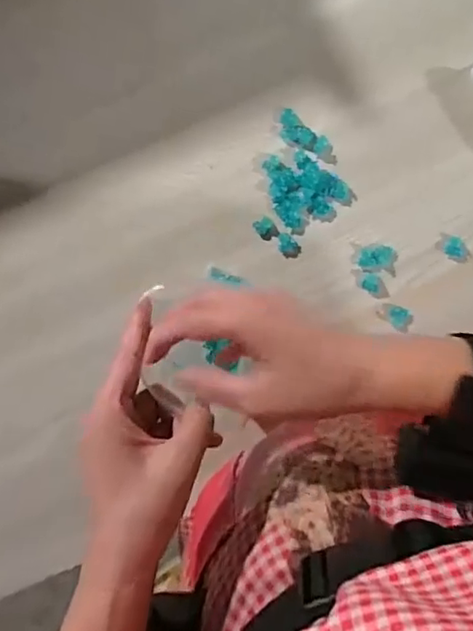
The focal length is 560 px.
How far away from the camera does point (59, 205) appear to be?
629mm

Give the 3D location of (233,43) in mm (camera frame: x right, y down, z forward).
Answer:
(-4, -306, 583)

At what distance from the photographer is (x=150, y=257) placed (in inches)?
23.64

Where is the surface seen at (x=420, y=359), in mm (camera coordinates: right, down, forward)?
(101, 22, 303)

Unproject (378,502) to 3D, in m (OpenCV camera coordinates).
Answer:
(0.086, 0.107, 0.349)

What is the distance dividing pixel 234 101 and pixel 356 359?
0.38 meters

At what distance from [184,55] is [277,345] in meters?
0.43

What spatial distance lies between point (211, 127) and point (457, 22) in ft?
0.93

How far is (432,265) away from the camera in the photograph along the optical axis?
533 mm

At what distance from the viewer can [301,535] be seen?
0.35m

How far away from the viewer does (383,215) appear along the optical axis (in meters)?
0.54

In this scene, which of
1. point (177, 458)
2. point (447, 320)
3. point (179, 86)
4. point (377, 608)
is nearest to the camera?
point (377, 608)

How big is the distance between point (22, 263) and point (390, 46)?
1.513 ft

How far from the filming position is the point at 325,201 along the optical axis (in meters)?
0.55

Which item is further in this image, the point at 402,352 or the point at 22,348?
the point at 22,348

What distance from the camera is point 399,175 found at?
20.96 inches

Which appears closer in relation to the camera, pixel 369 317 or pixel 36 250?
pixel 369 317

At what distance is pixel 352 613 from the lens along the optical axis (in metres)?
0.25

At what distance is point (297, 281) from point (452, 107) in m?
0.24

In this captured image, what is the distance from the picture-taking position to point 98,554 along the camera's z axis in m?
0.33

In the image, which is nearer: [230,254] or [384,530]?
[384,530]

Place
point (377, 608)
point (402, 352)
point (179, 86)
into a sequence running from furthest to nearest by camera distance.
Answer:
point (179, 86), point (402, 352), point (377, 608)

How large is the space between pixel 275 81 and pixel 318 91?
5.0 cm
